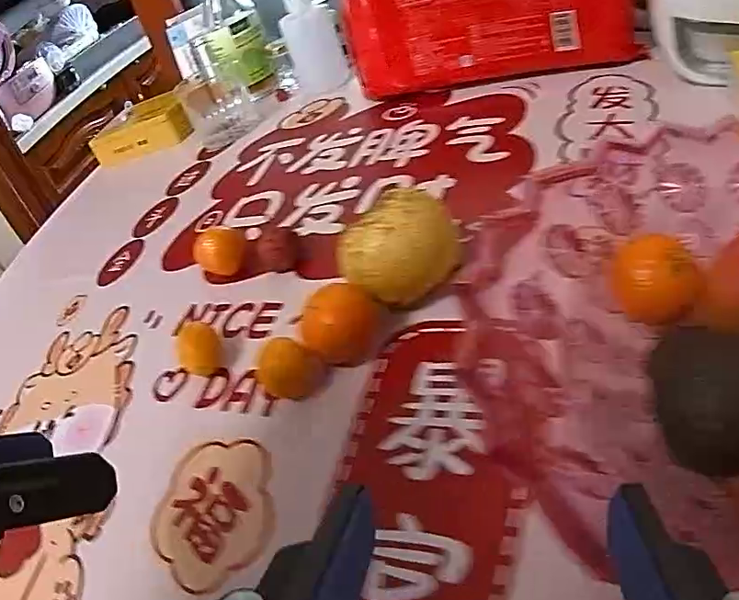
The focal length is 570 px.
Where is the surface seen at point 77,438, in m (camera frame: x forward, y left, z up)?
(0.365, 0.219, -0.093)

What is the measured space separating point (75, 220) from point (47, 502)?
0.638 meters

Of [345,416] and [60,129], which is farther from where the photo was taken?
[60,129]

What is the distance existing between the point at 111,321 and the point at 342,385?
0.258 meters

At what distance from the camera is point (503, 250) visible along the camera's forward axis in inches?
9.77

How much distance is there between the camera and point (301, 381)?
1.004 ft

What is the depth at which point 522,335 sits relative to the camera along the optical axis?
0.227 m

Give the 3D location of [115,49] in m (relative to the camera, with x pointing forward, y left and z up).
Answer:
(1.633, 0.894, 0.842)

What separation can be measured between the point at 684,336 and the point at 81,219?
0.706m

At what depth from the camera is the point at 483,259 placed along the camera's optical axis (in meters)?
0.243

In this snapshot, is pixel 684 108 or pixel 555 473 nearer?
pixel 555 473

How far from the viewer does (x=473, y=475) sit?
9.62 inches

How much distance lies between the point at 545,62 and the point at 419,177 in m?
0.201

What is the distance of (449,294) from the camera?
33.5 cm

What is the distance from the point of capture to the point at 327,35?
2.056 feet

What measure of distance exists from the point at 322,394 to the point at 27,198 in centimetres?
138.3

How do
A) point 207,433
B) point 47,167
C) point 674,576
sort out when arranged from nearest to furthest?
1. point 674,576
2. point 207,433
3. point 47,167

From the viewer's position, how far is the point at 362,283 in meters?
0.316

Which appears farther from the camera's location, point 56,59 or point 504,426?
point 56,59

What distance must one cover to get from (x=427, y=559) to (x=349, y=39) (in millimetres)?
505

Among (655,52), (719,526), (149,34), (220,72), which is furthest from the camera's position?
(149,34)

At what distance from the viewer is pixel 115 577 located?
0.271m

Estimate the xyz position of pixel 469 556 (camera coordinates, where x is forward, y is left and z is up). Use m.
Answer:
(0.218, -0.039, -0.108)
